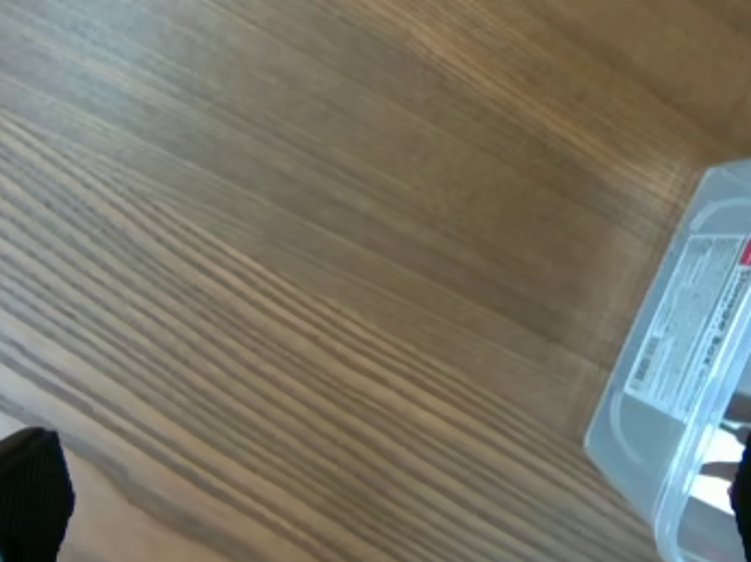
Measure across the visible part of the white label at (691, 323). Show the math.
Actual span ~ 7.8 cm
Edge pixels: (655, 406), (729, 236)
Span in the image = sqrt((729 - 655)**2 + (406 - 236)**2) = 185 px
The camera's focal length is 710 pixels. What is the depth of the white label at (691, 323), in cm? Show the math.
Depth = focal length * actual span / span in the image = 710 * 7.8 / 185 = 29.9 cm
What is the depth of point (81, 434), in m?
0.310
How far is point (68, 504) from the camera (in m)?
0.096
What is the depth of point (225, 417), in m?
0.320
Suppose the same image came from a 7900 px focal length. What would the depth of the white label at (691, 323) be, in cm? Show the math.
Depth = focal length * actual span / span in the image = 7900 * 7.8 / 185 = 333.1 cm
